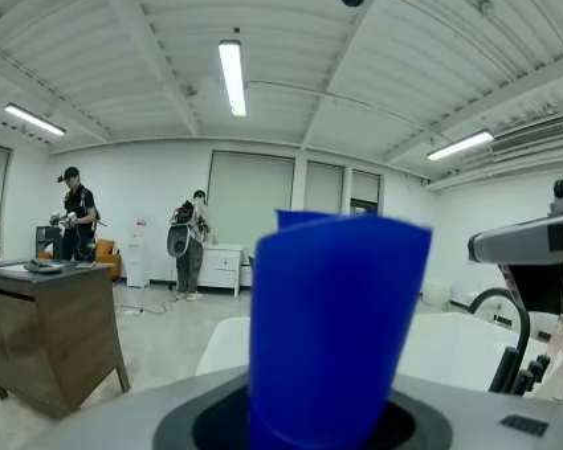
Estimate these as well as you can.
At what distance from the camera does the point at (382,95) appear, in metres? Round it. The point at (382,95) sits about 2.2 m away.
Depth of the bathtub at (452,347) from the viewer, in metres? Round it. Estimated at 0.7 m.
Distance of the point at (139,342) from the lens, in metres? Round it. Depth: 1.3 m.
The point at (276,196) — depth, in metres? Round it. I'd estimate 3.7 m.
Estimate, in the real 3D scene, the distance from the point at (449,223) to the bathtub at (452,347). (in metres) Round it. It's about 3.8 m.
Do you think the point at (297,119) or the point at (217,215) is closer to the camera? Pretty sure it's the point at (297,119).
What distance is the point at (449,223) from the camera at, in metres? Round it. 3.4 m from the camera.
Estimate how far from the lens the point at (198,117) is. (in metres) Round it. Somewhere near 3.0 m.
